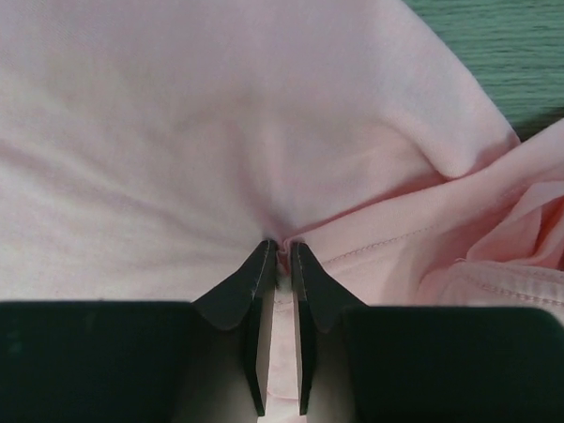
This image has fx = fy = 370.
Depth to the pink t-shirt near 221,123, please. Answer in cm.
12.7
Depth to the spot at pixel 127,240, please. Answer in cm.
14.5
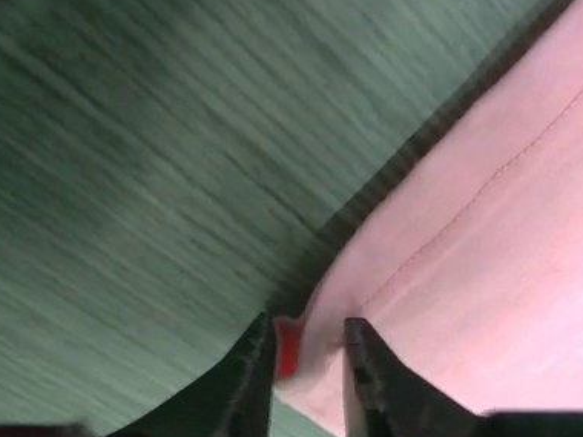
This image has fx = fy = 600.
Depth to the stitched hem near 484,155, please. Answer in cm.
13.8
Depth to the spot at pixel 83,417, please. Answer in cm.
15.6
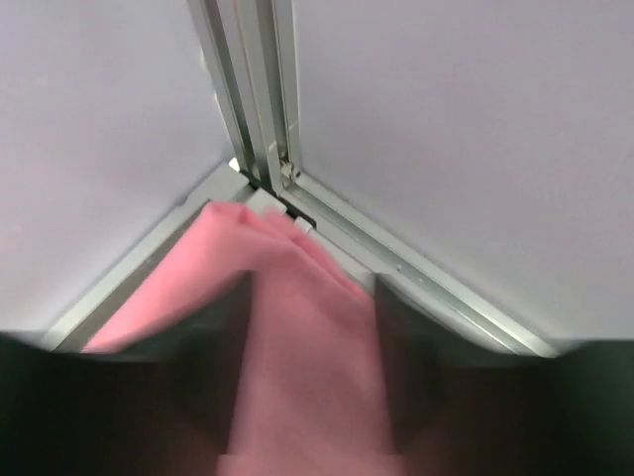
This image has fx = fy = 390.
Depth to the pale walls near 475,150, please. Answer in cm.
13.9
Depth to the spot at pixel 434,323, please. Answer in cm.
9.5
